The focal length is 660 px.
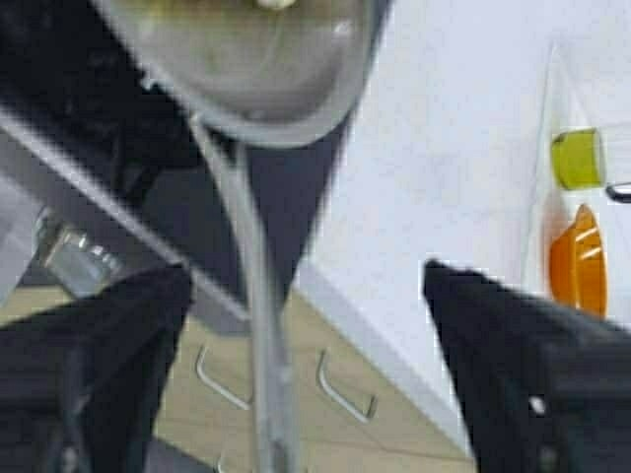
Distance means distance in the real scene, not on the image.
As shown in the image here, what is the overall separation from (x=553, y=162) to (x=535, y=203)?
3.76 inches

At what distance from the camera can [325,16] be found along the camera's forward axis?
364mm

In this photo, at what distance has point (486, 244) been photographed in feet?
2.09

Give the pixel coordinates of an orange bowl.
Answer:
(579,261)

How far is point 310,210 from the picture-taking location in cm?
40.8

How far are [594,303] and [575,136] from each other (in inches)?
8.49

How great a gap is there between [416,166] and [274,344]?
0.30 metres

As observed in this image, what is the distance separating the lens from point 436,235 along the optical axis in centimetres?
55.0

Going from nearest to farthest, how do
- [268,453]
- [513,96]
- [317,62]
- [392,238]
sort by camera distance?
[268,453] < [317,62] < [392,238] < [513,96]

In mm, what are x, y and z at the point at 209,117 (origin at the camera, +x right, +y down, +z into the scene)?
(-46, -60, 278)

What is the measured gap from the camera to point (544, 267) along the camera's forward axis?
2.508 feet

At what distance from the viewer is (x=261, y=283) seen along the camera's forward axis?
0.28 m

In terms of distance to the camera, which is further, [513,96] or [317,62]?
[513,96]

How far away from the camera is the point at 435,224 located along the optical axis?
55.0cm

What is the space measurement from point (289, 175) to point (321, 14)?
0.09 meters

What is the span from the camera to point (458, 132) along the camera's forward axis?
0.60 m

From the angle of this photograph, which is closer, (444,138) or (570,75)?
(444,138)

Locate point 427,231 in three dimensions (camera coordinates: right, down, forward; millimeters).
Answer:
(91, -22, 538)
